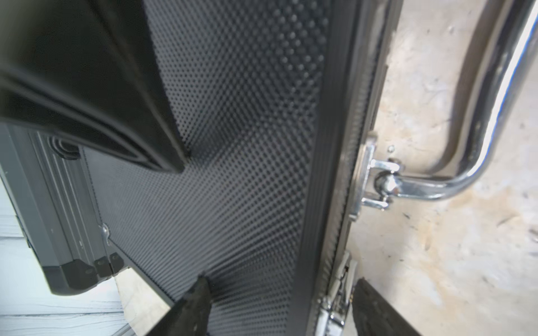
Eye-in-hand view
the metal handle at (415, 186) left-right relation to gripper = right
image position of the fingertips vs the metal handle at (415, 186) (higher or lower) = lower
